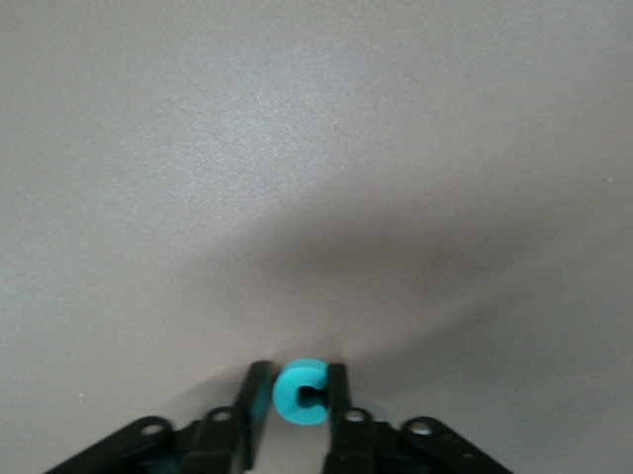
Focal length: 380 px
At what distance from the camera does point (66, 243) appear? Round it.
15 cm
Distance from point (361, 400) to point (66, 243)? Round it.
13 cm
Check: point (553, 145) nearer than 8 cm to camera? Answer yes or no.
No
What's the 3D distance point (60, 414) to point (526, 179)? Round it.
21 cm
need distance point (153, 304) to point (553, 145)
Round it.
17 cm
Point (526, 179) closer than 23 cm to the lens? Answer yes or no.
Yes
Point (153, 304) is how far from the camera? Round it.
15 cm
